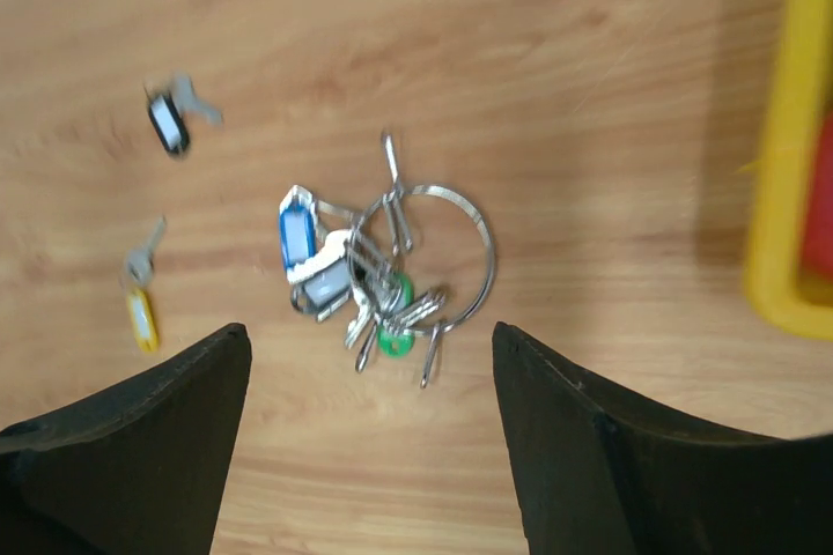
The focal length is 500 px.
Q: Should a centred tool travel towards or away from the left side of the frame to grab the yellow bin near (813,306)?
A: away from
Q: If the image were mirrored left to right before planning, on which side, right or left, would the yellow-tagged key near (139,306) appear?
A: right
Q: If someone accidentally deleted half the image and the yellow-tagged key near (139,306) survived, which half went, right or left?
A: right
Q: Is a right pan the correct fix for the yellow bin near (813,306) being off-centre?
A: yes
